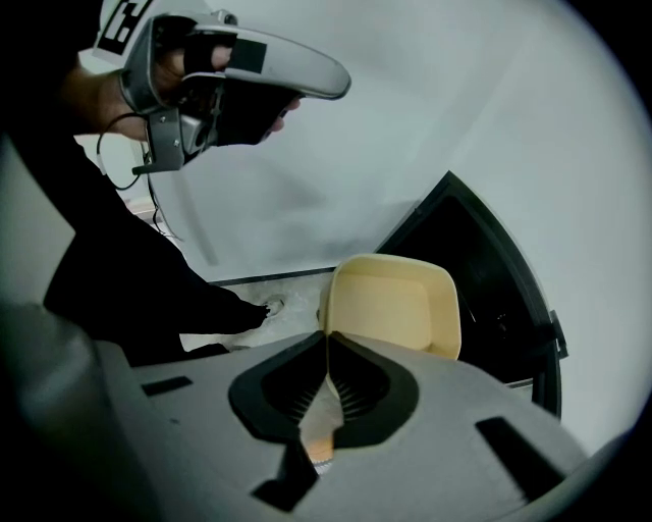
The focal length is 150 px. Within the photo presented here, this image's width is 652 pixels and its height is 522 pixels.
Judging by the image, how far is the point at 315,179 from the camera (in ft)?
1.812

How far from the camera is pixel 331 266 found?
46.06 inches

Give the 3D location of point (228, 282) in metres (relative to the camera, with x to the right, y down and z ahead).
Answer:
(-0.667, 0.165, 0.939)

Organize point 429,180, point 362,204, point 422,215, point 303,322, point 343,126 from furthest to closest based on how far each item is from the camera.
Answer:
point 303,322 → point 362,204 → point 429,180 → point 343,126 → point 422,215

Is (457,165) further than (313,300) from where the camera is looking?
No

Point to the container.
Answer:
(392, 305)

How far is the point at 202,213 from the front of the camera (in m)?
0.493

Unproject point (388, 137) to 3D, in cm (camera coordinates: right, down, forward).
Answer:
(22.9, -45.1, 46.1)

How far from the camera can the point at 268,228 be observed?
0.679 meters

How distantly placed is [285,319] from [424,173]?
1124mm

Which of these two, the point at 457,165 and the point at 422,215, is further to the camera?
the point at 457,165

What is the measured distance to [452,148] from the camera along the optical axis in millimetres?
409

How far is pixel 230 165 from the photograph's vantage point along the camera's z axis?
0.405 meters

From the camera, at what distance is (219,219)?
21.48 inches

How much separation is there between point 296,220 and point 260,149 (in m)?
0.344

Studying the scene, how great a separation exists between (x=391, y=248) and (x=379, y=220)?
50.3 centimetres

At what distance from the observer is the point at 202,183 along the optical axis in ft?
1.334

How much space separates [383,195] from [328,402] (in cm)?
123.5
